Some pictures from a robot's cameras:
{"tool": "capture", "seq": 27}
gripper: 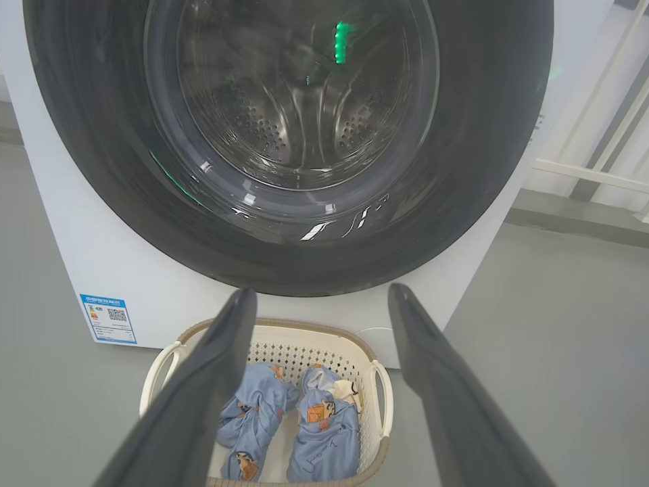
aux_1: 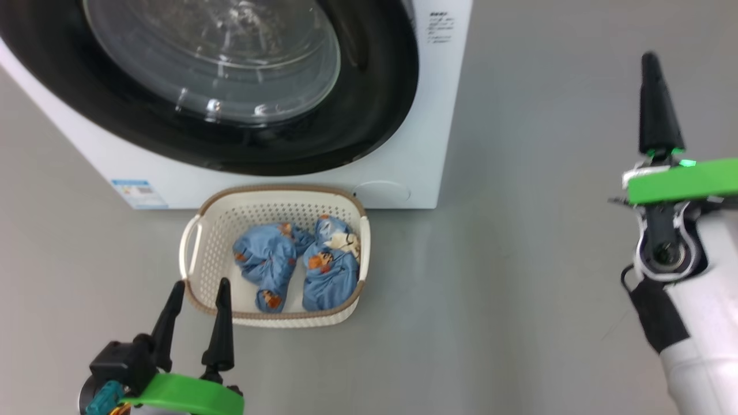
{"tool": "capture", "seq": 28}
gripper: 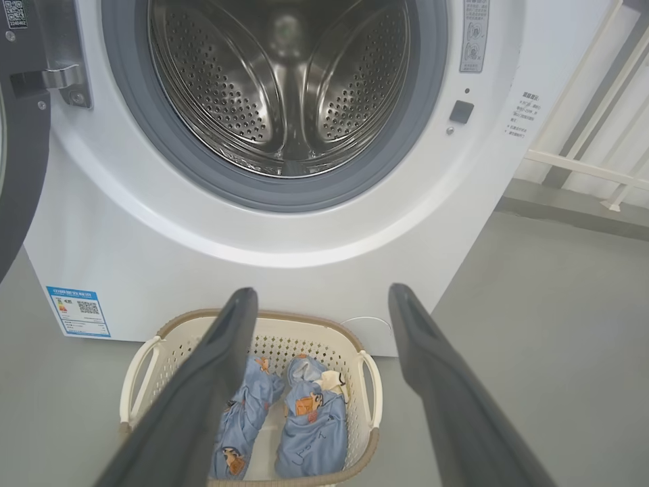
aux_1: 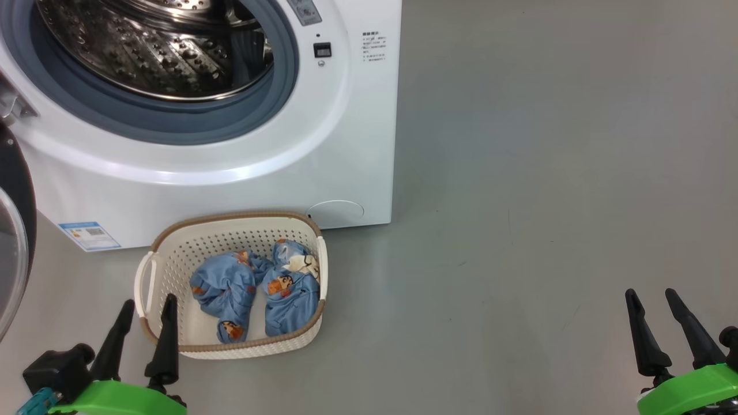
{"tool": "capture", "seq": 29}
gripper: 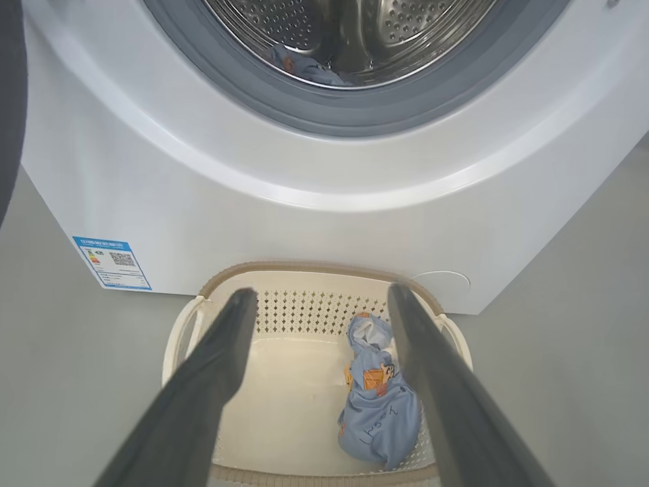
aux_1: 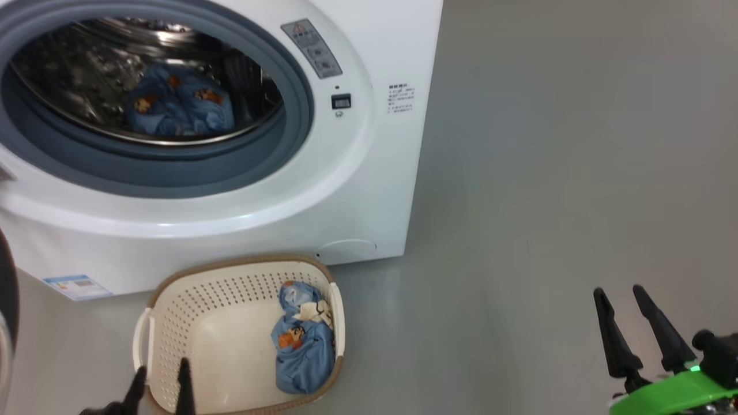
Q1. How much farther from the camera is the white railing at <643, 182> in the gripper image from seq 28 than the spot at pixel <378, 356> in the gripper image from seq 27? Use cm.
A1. 65.9 cm

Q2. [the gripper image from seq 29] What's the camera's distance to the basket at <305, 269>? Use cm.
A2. 41.3 cm

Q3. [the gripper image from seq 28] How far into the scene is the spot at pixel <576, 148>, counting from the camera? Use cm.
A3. 125.5 cm

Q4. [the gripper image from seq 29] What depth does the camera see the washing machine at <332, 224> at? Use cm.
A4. 37.0 cm

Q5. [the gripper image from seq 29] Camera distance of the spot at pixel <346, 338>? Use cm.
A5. 48.0 cm

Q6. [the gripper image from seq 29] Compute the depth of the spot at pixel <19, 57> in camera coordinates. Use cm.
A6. 19.2 cm

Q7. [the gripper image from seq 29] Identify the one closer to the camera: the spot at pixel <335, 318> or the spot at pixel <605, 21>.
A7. The spot at pixel <605, 21>

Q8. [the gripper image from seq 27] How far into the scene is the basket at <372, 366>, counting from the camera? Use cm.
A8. 47.3 cm

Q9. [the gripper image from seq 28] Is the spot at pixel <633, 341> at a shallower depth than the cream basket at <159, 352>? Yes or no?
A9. No

